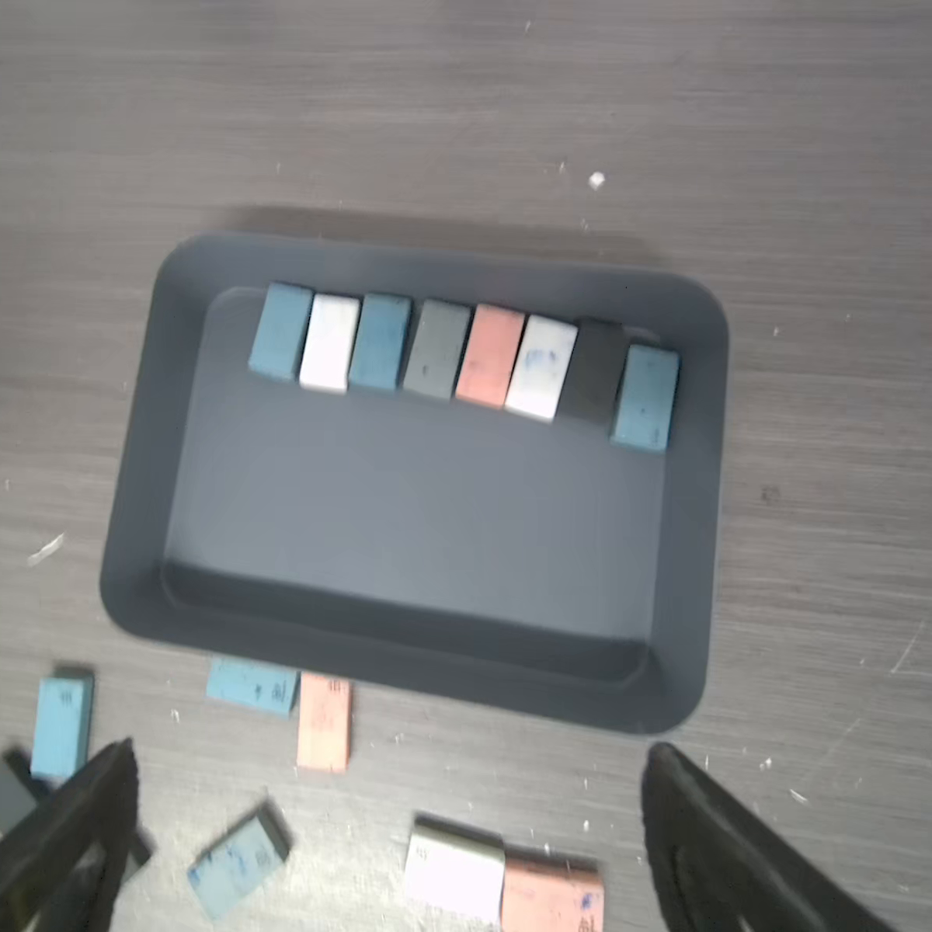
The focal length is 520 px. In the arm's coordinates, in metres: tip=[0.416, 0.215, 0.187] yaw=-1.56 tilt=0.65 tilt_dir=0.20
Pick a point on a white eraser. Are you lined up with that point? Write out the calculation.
White eraser: pixel (333, 312)
Where the gripper would land if lowered vertically: (453, 640)
Error right in the picture: about -0.061 m
Error up in the picture: about 0.158 m
Picture right, in the arm's axes = (cos(yaw), sin(yaw)) = (cos(-1.56), sin(-1.56)) = (0.011, -1.000)
Picture up, in the arm's axes = (-sin(yaw), cos(yaw)) = (1.000, 0.011)
Move = error right * picture right + error up * picture up = -0.061 * (0.011, -1.000) + 0.158 * (1.000, 0.011) = (0.157, 0.063) m
New position = tip + move = (0.416, 0.215) + (0.157, 0.063) = (0.573, 0.278) m
Distance to move = sqrt(0.157^2 + 0.063^2) = 0.169 m
Lined up (within 0.02 m)? 0.169 >= 0.02, so no
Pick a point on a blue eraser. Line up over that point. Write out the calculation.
Blue eraser: pixel (644, 409)
Where the gripper would land if lowered vertically: (453, 640)
Error right in the picture: about 0.094 m
Error up in the picture: about 0.105 m
Picture right, in the arm's axes = (cos(yaw), sin(yaw)) = (cos(-1.56), sin(-1.56)) = (0.011, -1.000)
Picture up, in the arm's axes = (-sin(yaw), cos(yaw)) = (1.000, 0.011)
Move = error right * picture right + error up * picture up = 0.094 * (0.011, -1.000) + 0.105 * (1.000, 0.011) = (0.106, -0.093) m
New position = tip + move = (0.416, 0.215) + (0.106, -0.093) = (0.522, 0.122) m
Distance to move = sqrt(0.106^2 + (-0.093)^2) = 0.141 m
Already lined up (within 0.02 m)? 0.141 >= 0.02, so no
